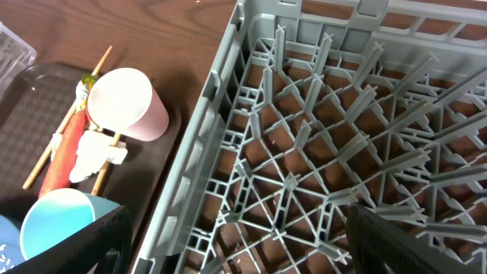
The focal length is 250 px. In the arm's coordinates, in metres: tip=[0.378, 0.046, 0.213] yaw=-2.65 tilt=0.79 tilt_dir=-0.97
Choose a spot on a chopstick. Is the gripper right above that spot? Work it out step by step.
Chopstick: at (38, 167)
Going straight down, the gripper lands at: (260, 226)
Error right in the image ≈ -0.312 m
Error up in the image ≈ 0.074 m
Image right, in the arm's axes = (cos(yaw), sin(yaw)) = (cos(-2.65), sin(-2.65)) = (-0.882, -0.472)
Image up, in the arm's axes = (-sin(yaw), cos(yaw)) = (0.472, -0.882)
Move = error right × image right + error up × image up = -0.312 × (-0.882, -0.472) + 0.074 × (0.472, -0.882) = (0.310, 0.082) m
New position = tip + move = (0.378, 0.046) + (0.310, 0.082) = (0.688, 0.128) m
Length of the move = √(0.310² + 0.082²) = 0.321 m
Lined up (within 0.02 m)? 0.321 ≥ 0.02, so no
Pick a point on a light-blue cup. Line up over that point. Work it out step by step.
Light-blue cup: at (68, 208)
Going straight down, the gripper lands at: (260, 226)
Error right in the image ≈ -0.211 m
Error up in the image ≈ 0.015 m
Image right, in the arm's axes = (cos(yaw), sin(yaw)) = (cos(-2.65), sin(-2.65)) = (-0.882, -0.472)
Image up, in the arm's axes = (-sin(yaw), cos(yaw)) = (0.472, -0.882)
Move = error right × image right + error up × image up = -0.211 × (-0.882, -0.472) + 0.015 × (0.472, -0.882) = (0.193, 0.086) m
New position = tip + move = (0.378, 0.046) + (0.193, 0.086) = (0.571, 0.132) m
Length of the move = √(0.193² + 0.086²) = 0.211 m
Lined up already (within 0.02 m)? 0.211 ≥ 0.02, so no
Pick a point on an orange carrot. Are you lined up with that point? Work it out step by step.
Orange carrot: at (56, 181)
Going straight down, the gripper lands at: (260, 226)
Error right in the image ≈ -0.264 m
Error up in the image ≈ 0.052 m
Image right, in the arm's axes = (cos(yaw), sin(yaw)) = (cos(-2.65), sin(-2.65)) = (-0.882, -0.472)
Image up, in the arm's axes = (-sin(yaw), cos(yaw)) = (0.472, -0.882)
Move = error right × image right + error up × image up = -0.264 × (-0.882, -0.472) + 0.052 × (0.472, -0.882) = (0.257, 0.079) m
New position = tip + move = (0.378, 0.046) + (0.257, 0.079) = (0.635, 0.125) m
Length of the move = √(0.257² + 0.079²) = 0.269 m
Lined up (within 0.02 m)? 0.269 ≥ 0.02, so no
